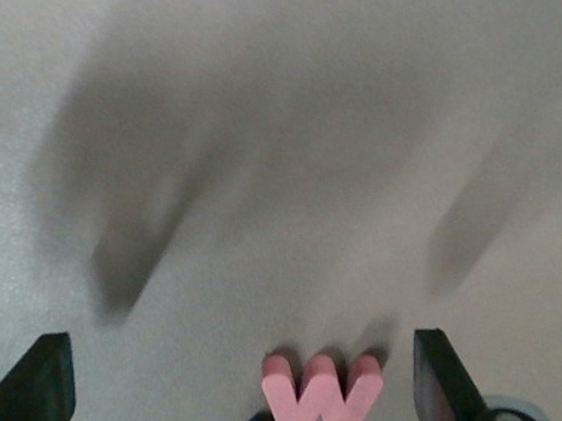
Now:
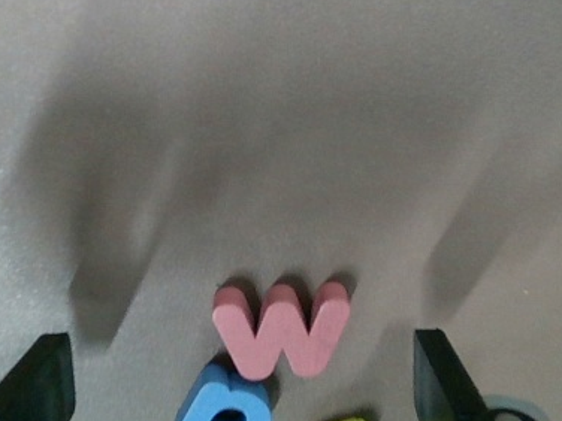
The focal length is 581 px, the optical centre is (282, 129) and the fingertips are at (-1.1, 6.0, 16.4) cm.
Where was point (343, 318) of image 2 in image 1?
[375, 391]
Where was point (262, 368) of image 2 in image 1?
out of view
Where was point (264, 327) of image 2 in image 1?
[306, 395]
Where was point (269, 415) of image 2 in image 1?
out of view
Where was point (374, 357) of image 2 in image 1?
out of view
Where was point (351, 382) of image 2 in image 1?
out of view
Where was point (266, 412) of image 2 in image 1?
out of view
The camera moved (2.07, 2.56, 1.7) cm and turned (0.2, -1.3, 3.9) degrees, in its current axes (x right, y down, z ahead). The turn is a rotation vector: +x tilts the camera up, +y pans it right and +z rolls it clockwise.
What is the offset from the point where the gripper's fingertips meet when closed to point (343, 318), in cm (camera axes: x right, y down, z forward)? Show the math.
In image 1: (375, 391)
Lens distortion: small
Without the rotation = (375, 391) rotated by (-0.2, 1.3, -3.9) degrees = (407, 387)
Parallax in y = 387 - 318 = 69 px
Pixels from centre = 387 - 129 = 258 px
Depth = (focal length · move down - pixels from centre · move ahead) / parallax = (581 · 2.56 - 258 · 1.7) / 69 = (1487.36 - 438.6) / 69 = 1048.76 / 69 = 15.2 cm
Right of the camera = (x - centre x) · depth / focal length = (343 - 282) · 15.2 / 581 = 1.6 cm
Down from the camera = (y - centre y) · depth / focal length = (318 - 129) · 15.2 / 581 = 4.9 cm
From the fingertips = (right, down, depth) - fingertips = (1.6, 4.9, 15.2) - (-1.1, 6.0, 16.4) = (2.7, -1.1, -1.2) cm
Between the fingers? maybe
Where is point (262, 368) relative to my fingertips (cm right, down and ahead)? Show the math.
In image 1: out of view, so can't triangulate
Estimated depth ≈ 15.2 cm
Right of the camera = (x - centre x) · depth / focal length = (262 - 282) · 15.2 / 581 = -0.5 cm
Down from the camera = (y - centre y) · depth / focal length = (368 - 129) · 15.2 / 581 = 6.3 cm
From the fingertips = (right, down, depth) - fingertips = (-0.5, 6.3, 15.2) - (-1.1, 6.0, 16.4) = (0.6, 0.3, -1.2) cm
Between the fingers? yes
